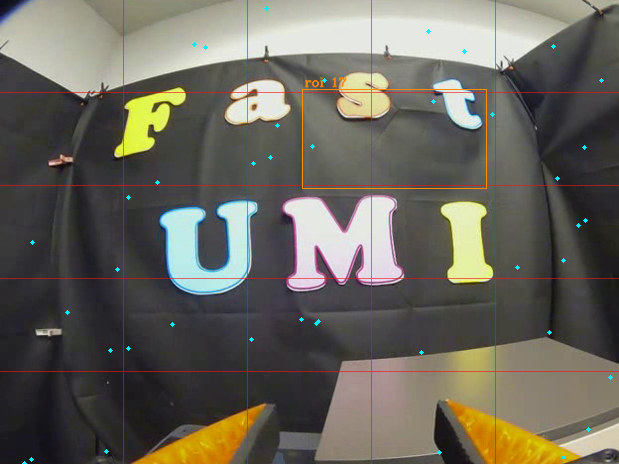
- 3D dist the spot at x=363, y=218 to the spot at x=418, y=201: 0.167 m
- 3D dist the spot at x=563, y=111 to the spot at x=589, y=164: 0.243 m
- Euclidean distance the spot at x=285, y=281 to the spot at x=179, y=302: 0.308 m
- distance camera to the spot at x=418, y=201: 0.873 m
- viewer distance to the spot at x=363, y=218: 0.867 m
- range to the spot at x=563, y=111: 0.749 m
